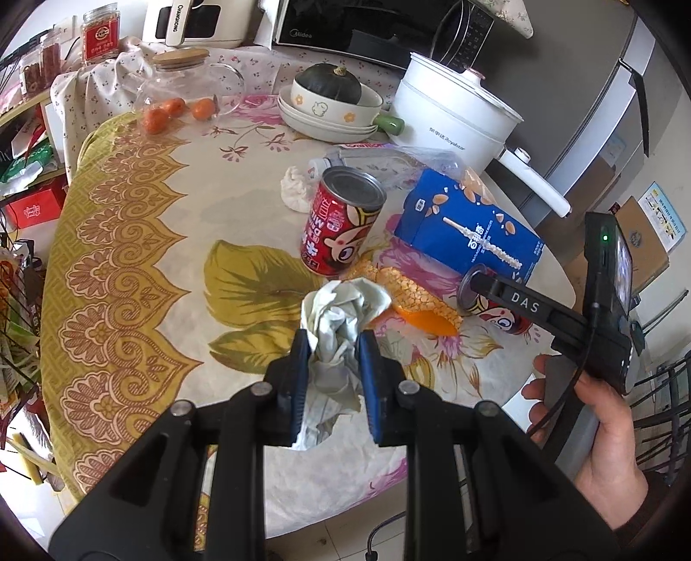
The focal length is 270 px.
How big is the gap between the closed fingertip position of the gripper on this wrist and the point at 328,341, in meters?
0.014

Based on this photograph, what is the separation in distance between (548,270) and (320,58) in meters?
0.607

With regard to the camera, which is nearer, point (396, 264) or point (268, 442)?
point (268, 442)

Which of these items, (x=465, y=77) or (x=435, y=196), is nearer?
(x=435, y=196)

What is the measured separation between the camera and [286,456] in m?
0.148

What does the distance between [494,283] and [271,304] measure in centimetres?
17.1

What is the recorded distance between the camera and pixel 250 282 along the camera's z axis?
0.217 metres

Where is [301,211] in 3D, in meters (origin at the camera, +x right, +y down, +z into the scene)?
(-0.035, -0.064, 0.277)

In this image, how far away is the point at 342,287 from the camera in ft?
0.409

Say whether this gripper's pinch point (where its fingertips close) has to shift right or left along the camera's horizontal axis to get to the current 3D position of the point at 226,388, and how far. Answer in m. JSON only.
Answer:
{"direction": "left", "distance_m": 0.076}

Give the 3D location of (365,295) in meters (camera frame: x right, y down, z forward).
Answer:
(0.015, 0.012, 0.128)

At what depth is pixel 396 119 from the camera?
0.353 meters

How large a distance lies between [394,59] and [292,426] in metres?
0.625

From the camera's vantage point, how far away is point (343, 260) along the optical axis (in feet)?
0.724

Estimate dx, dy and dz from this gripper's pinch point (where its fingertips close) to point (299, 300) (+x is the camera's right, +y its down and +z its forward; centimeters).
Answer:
(-2.9, -1.0, 9.0)

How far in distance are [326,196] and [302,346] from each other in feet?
0.376

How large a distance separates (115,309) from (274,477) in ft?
0.588

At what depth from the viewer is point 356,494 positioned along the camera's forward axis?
141mm

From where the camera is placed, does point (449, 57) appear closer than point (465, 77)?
No

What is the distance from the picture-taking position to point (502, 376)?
8.89 inches

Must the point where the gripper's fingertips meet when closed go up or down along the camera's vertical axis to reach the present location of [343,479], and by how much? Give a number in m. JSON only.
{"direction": "down", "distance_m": 0.113}

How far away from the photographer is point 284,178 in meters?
0.262

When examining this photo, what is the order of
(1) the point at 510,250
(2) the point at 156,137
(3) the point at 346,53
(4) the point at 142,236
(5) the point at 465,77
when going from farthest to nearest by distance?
(3) the point at 346,53 > (5) the point at 465,77 > (2) the point at 156,137 > (1) the point at 510,250 > (4) the point at 142,236

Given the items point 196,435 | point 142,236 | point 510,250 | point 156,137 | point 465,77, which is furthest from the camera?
point 465,77

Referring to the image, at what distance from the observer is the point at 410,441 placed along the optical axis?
0.203 feet

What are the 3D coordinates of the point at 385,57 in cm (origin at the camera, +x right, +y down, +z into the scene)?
(10.8, -44.7, 41.2)

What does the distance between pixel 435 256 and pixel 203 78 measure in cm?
50.2
